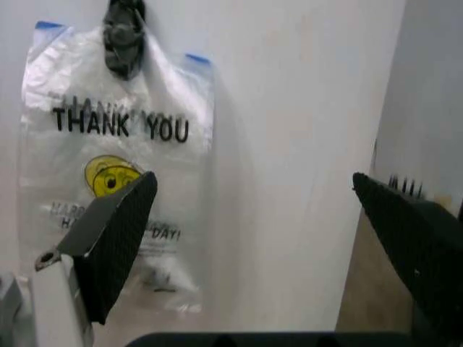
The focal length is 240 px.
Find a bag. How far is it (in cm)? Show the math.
Location: (97, 129)
Endpoints: (19, 161), (207, 170)
Span in pixels = √((207 − 19)² + (170 − 161)²) = 188 px
Physical span ≈ 32.1 cm
Distance from the camera = focal length × physical span / span in pixels = 240 × 32.1 / 188 = 41.0 cm
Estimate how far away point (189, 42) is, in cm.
43.1
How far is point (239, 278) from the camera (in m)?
0.512
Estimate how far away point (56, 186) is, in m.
0.411
